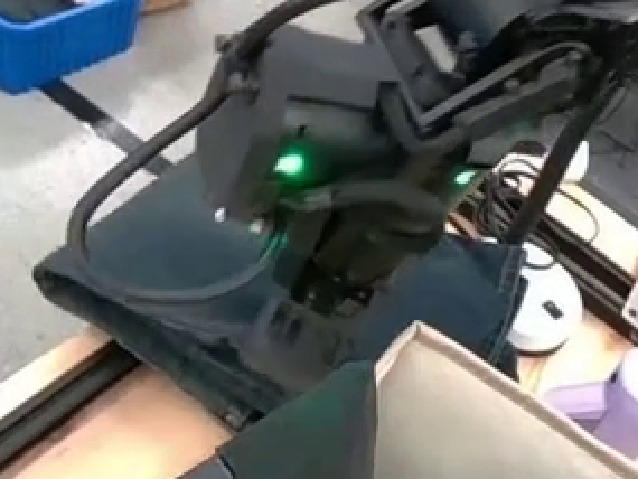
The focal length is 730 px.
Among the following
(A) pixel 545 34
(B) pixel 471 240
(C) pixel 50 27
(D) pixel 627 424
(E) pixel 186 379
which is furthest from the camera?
(C) pixel 50 27

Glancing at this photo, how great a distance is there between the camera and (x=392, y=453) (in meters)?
0.412

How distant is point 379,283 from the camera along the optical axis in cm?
39.2

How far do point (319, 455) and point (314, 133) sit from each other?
0.222 meters

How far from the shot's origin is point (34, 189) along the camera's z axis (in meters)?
1.726

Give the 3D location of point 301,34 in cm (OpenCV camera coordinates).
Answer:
(-0.6, -7.9, 28.9)

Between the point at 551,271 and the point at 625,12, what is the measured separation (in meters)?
0.436

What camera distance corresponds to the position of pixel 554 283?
26.74 inches

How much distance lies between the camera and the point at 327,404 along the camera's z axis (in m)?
0.087

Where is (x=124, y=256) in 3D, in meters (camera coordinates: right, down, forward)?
(-0.126, 0.012, 0.514)

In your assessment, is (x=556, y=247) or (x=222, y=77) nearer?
(x=222, y=77)

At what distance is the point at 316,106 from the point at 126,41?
6.443ft

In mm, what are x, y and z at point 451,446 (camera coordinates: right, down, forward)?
(72, 114, 388)

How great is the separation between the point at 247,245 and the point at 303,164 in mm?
261

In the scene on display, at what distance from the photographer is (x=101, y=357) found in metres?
0.515

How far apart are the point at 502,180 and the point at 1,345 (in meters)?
1.049

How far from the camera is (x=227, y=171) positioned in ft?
1.005

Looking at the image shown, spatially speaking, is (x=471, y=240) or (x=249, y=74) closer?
(x=249, y=74)

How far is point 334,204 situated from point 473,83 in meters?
0.076

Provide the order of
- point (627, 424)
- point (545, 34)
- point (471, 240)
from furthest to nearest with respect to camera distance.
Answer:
1. point (471, 240)
2. point (627, 424)
3. point (545, 34)

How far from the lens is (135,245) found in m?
0.522

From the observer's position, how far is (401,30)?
0.306 m

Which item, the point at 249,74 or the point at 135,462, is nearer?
the point at 249,74
